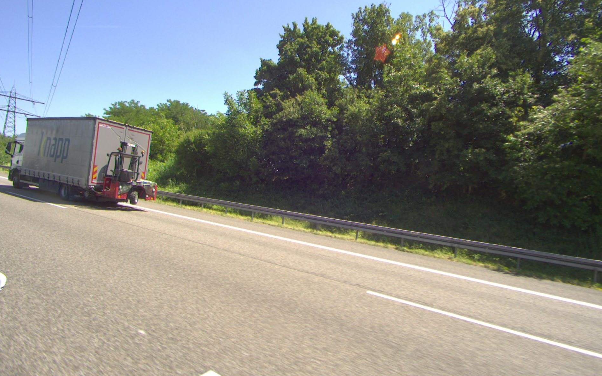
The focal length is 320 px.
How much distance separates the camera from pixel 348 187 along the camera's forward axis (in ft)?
70.1

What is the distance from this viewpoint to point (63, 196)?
16598mm

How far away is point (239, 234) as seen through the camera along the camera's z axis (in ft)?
35.5

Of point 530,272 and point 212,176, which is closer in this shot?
point 530,272

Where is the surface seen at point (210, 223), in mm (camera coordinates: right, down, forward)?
(-3695, 1417, 12845)

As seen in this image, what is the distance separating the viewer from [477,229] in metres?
15.1

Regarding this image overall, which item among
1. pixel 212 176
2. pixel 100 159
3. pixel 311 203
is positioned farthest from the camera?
pixel 212 176

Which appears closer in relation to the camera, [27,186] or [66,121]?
[66,121]

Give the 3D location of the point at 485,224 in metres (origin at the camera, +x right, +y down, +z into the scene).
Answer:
(8.81, 1.67, 14.94)

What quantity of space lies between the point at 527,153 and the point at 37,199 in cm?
2156

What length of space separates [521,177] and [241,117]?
16.7 metres

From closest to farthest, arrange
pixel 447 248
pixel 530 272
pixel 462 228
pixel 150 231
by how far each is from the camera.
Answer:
1. pixel 150 231
2. pixel 530 272
3. pixel 447 248
4. pixel 462 228

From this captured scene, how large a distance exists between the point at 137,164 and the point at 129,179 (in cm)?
171

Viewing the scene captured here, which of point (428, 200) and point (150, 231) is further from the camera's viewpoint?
point (428, 200)

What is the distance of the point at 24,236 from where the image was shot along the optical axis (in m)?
6.41

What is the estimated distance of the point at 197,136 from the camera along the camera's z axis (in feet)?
88.8

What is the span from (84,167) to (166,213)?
3802 mm

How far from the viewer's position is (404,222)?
16.9 m

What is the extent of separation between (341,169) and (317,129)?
294 centimetres

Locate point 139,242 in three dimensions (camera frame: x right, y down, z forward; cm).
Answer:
(-374, 122, 730)

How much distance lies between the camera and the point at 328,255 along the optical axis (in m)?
8.88

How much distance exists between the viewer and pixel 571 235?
13.6 meters

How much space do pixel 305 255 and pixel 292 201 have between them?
1205 centimetres
